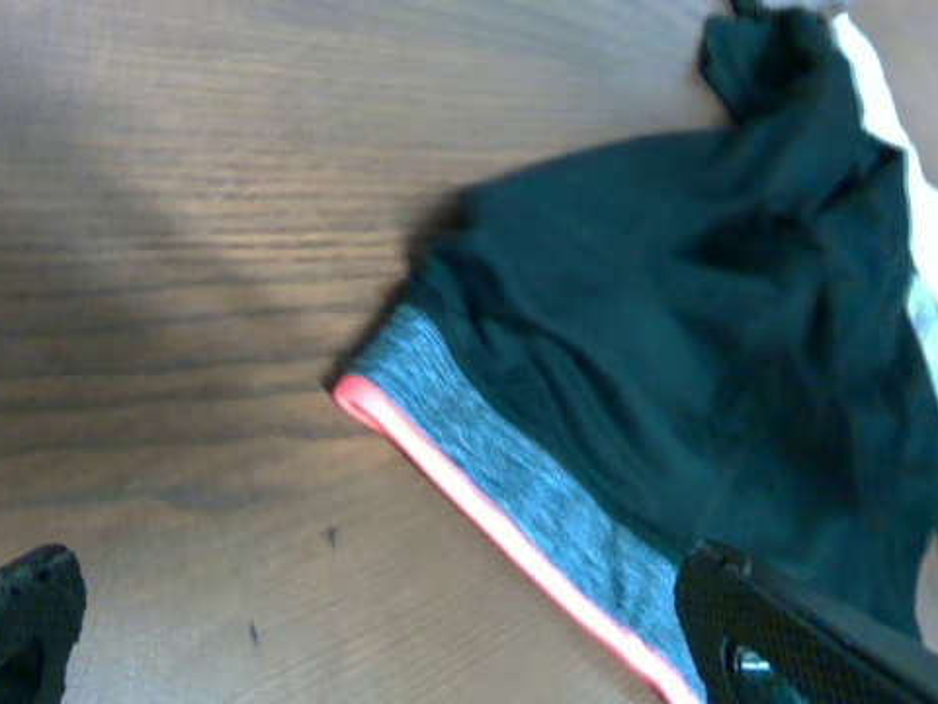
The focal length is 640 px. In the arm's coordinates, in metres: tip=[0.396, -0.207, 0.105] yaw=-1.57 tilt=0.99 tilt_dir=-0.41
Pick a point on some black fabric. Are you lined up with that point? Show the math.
Black fabric: at (663, 290)
Going straight down, the gripper lands at: (182, 600)
Offset right in the picture ≈ 0.209 m
Offset up in the picture ≈ 0.149 m
Picture right, in the arm's axes = (cos(yaw), sin(yaw)) = (cos(-1.57), sin(-1.57)) = (0.001, -1.000)
Picture up, in the arm's axes = (-sin(yaw), cos(yaw)) = (1.000, 0.001)
Move = offset right · picture right + offset up · picture up = 0.209 · (0.001, -1.000) + 0.149 · (1.000, 0.001) = (0.149, -0.209) m
New position = tip + move = (0.396, -0.207) + (0.149, -0.209) = (0.545, -0.416) m
Distance to move = √(0.149² + (-0.209)²) = 0.257 m
Lined up (within 0.02 m)? 0.257 ≥ 0.02, so no
